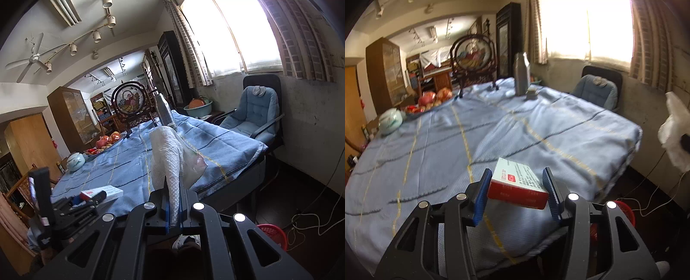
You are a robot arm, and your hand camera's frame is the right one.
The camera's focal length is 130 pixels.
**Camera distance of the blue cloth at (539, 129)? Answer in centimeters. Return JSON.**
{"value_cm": 30.7}

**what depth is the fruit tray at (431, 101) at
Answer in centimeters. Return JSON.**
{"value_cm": 56.5}

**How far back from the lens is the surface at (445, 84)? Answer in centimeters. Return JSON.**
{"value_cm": 114.3}

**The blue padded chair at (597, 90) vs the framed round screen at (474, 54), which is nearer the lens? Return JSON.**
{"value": "framed round screen"}

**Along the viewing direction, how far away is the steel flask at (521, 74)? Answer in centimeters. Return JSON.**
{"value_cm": 51.3}

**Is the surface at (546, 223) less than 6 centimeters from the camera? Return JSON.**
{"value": false}

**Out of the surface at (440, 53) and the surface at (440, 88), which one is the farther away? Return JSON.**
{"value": "surface at (440, 53)"}

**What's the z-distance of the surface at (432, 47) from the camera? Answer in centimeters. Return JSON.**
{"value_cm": 311.8}

